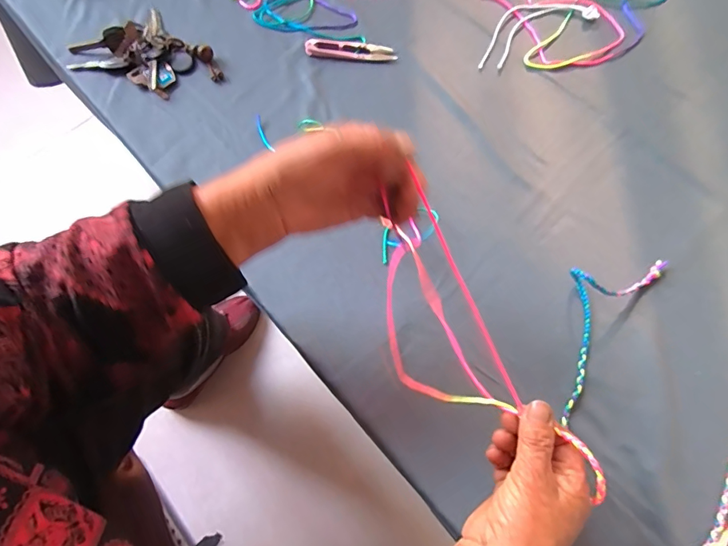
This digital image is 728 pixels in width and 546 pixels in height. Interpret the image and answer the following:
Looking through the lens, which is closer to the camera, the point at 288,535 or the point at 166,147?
the point at 166,147

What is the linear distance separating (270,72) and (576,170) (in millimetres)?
357

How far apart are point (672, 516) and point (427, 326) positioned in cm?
24.7

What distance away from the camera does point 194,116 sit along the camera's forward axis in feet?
1.562

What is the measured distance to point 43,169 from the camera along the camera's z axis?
1.210 m

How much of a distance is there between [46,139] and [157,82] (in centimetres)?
92.5

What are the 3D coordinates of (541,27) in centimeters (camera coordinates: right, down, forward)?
(21.3, -29.5, 51.5)

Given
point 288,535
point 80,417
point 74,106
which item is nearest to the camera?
point 80,417

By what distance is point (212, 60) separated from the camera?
1.616 ft

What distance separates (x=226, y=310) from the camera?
798 mm

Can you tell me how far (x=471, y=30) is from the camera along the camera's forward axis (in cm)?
50.9

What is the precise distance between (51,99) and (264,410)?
94.0 cm

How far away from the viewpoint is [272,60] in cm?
50.1

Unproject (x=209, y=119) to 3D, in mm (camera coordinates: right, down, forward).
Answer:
(-171, -170, 477)

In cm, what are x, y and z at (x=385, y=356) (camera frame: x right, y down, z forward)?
(1.9, 7.6, 38.8)

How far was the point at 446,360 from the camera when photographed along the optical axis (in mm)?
383

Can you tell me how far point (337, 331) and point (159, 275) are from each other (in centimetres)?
16.8

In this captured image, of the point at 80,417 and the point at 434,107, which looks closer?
the point at 80,417

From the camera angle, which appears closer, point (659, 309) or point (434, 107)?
point (659, 309)

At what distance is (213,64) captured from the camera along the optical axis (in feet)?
1.615

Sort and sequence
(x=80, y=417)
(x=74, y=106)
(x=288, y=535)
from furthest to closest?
(x=74, y=106) > (x=288, y=535) > (x=80, y=417)

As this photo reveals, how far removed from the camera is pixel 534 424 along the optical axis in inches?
11.73

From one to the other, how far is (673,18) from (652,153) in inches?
8.32
